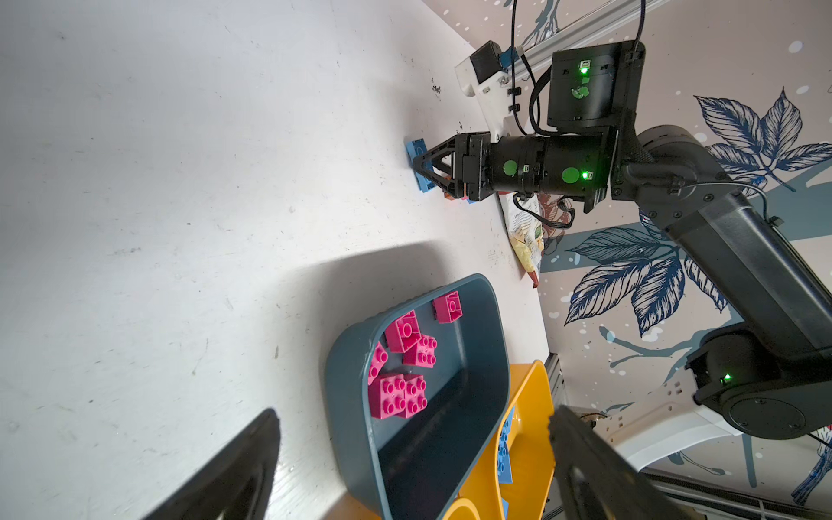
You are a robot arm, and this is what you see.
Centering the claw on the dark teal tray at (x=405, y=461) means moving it 7 millimeters to the left and 217 millimeters down.
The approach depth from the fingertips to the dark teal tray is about 113 millimeters.
